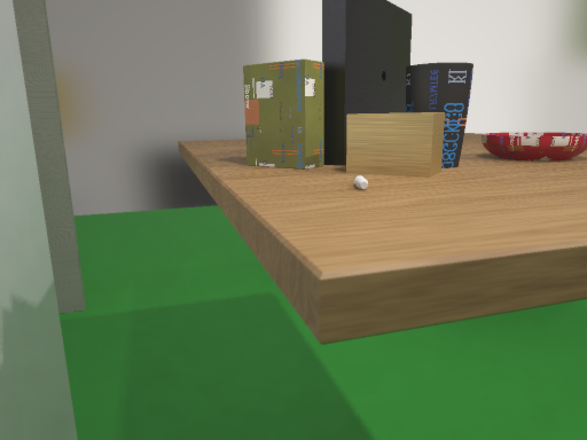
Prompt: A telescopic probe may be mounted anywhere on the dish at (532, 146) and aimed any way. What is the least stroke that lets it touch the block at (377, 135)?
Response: 14 cm

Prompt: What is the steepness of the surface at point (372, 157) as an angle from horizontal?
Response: 90 degrees

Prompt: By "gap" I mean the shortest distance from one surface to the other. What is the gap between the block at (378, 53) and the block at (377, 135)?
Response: 3 cm

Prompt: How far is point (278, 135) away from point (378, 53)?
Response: 18 cm

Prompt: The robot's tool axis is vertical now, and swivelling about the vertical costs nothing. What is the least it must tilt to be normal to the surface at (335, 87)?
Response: 90 degrees

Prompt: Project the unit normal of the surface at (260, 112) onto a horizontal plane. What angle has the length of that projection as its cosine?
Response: 0 degrees

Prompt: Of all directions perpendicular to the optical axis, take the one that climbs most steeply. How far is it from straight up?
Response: 13 degrees

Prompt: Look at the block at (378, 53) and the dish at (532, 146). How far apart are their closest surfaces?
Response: 12 cm

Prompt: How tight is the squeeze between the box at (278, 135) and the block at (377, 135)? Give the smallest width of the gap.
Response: 5 cm

